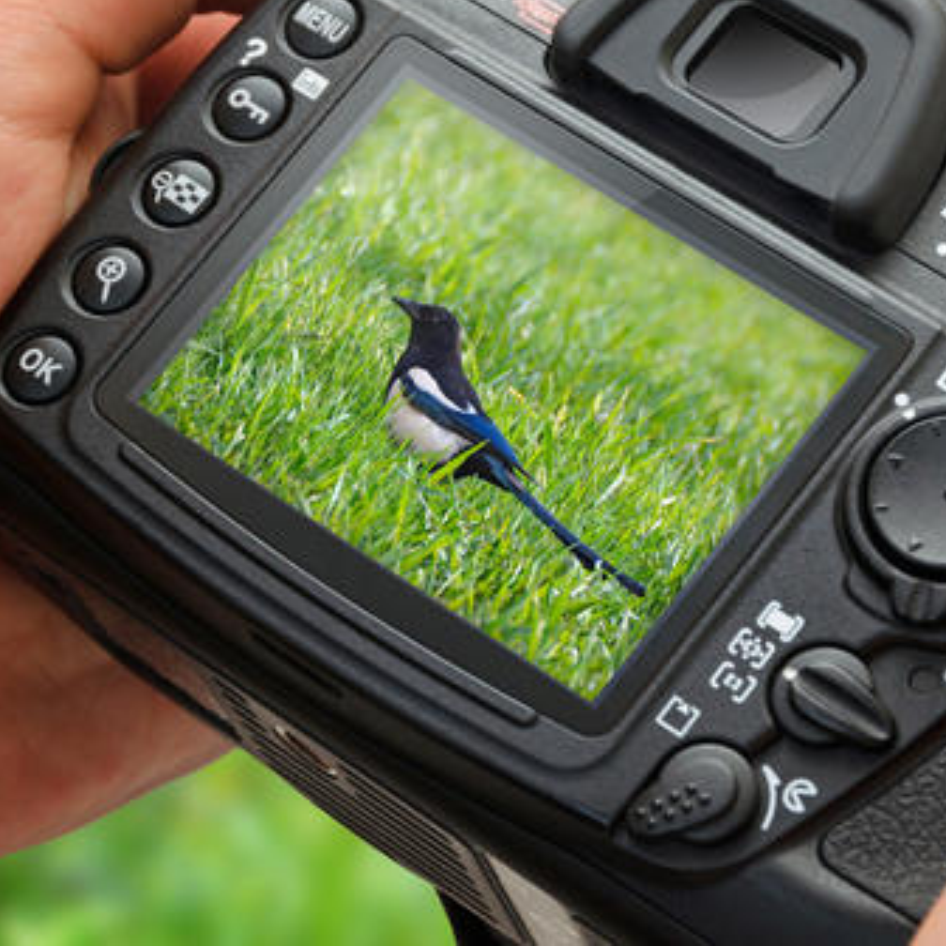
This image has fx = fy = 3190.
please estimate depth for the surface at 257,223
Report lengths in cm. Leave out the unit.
33
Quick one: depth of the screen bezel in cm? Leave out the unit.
32
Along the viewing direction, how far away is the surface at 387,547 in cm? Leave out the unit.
32
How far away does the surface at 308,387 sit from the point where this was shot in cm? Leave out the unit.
33
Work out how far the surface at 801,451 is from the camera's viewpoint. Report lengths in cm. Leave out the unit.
32
